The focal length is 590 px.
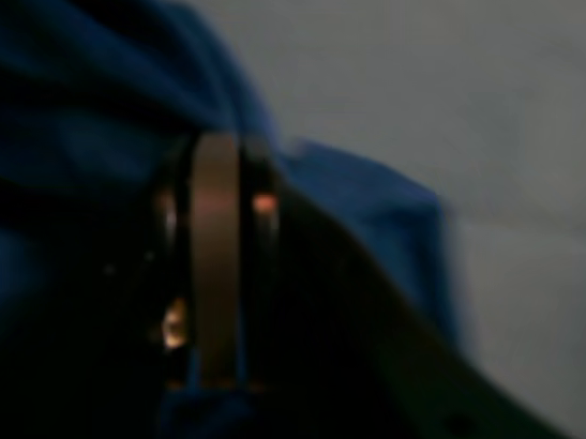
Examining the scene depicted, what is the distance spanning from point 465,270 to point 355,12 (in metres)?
0.11

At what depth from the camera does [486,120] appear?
219mm

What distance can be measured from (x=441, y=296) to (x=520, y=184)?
0.05 meters

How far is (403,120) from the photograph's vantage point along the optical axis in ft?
0.73

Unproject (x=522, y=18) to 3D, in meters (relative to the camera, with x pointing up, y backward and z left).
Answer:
(0.073, -0.222, -0.083)

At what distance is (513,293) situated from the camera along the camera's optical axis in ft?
0.69

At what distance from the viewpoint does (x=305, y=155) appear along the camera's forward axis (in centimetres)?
22.3

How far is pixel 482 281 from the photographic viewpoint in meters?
0.21

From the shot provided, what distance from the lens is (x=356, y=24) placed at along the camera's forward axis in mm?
229

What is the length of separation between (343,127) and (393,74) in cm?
2.8

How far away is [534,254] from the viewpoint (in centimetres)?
21.2

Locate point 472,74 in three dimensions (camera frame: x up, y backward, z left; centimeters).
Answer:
(5.3, -22.1, -6.5)

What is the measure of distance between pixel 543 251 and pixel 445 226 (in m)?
0.03

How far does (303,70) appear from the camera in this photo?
229 millimetres

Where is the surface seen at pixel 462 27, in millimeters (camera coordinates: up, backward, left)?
(72, -224, -62)

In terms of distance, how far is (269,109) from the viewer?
22.8cm
